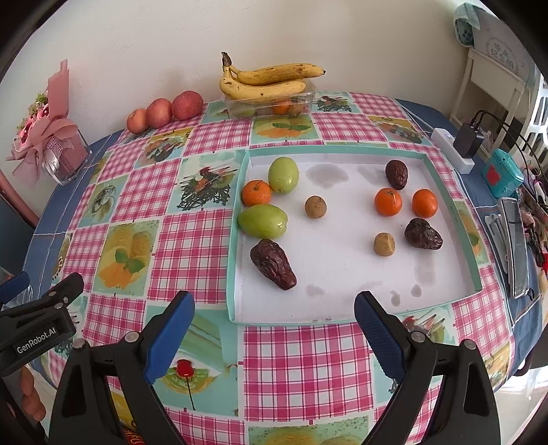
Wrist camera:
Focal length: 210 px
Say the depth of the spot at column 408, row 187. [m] Around 0.259 m.
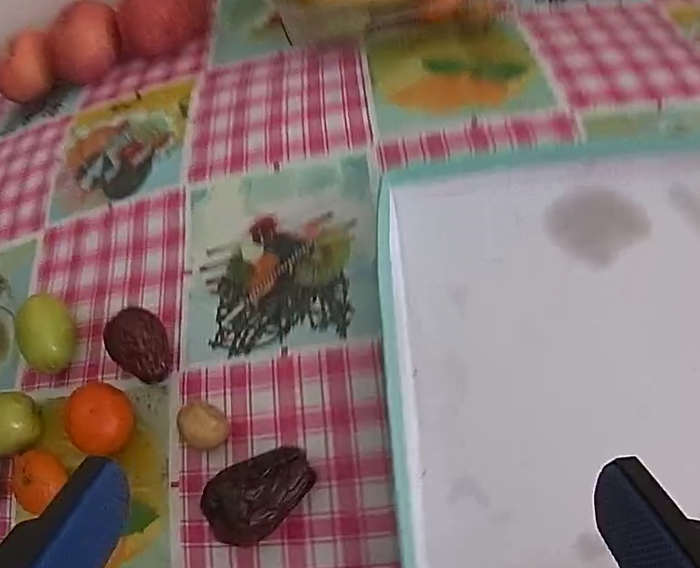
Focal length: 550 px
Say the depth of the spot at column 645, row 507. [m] Around 0.079 m.
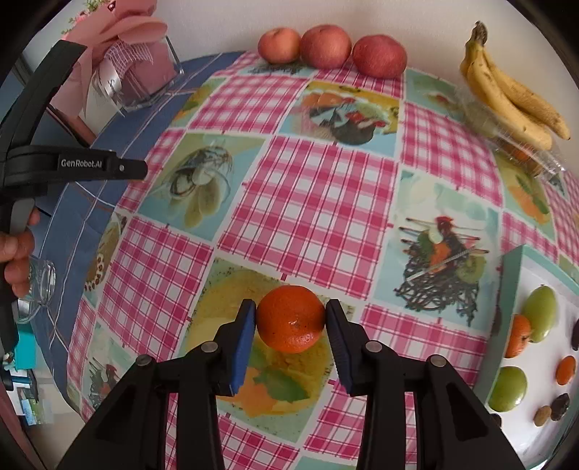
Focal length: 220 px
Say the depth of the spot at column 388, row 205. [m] Around 0.163 m.
